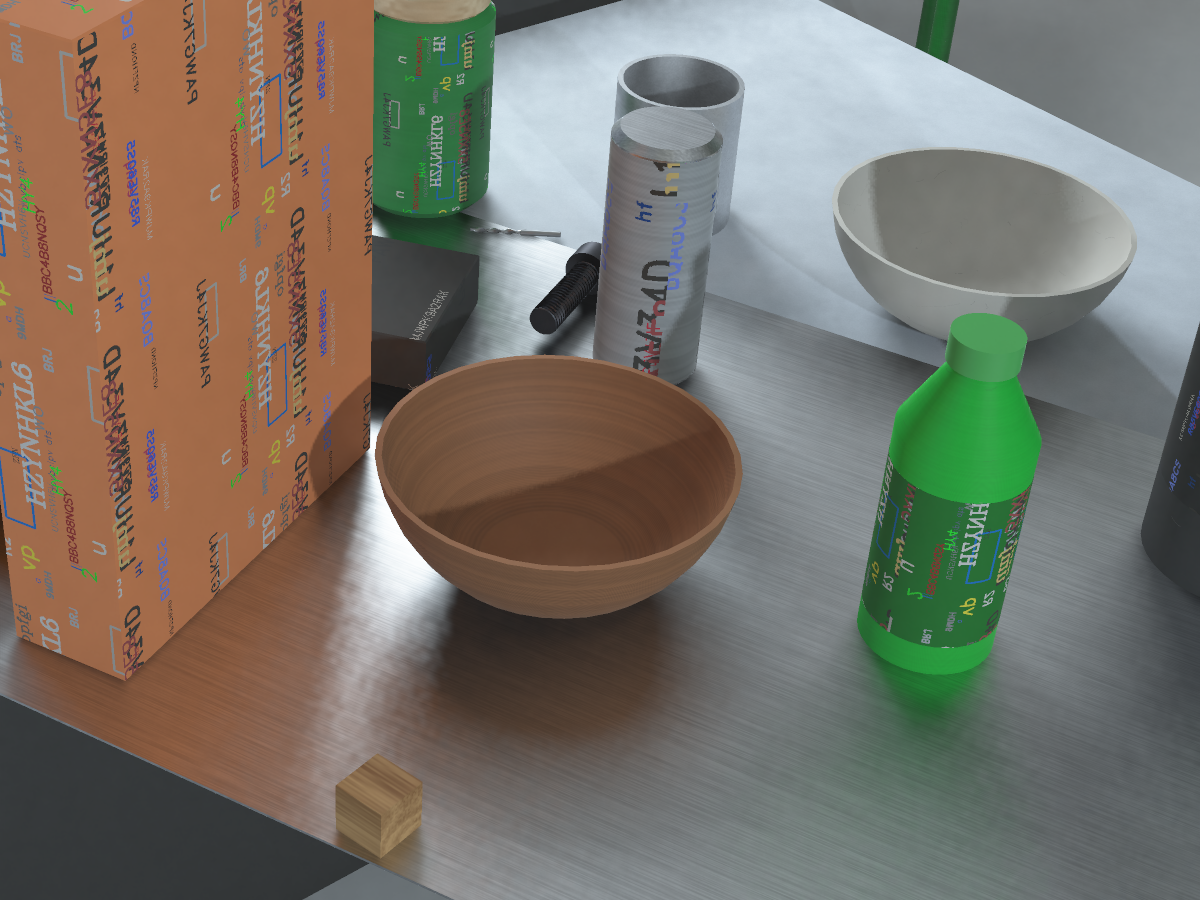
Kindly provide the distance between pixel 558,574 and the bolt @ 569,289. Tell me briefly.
Roughly 11.1 in in a straight line.

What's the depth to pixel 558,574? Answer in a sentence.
Its depth is about 31.9 in.

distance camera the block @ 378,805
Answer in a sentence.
It's roughly 29.4 in from the lens.

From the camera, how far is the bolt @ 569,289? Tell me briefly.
Roughly 41.7 in.

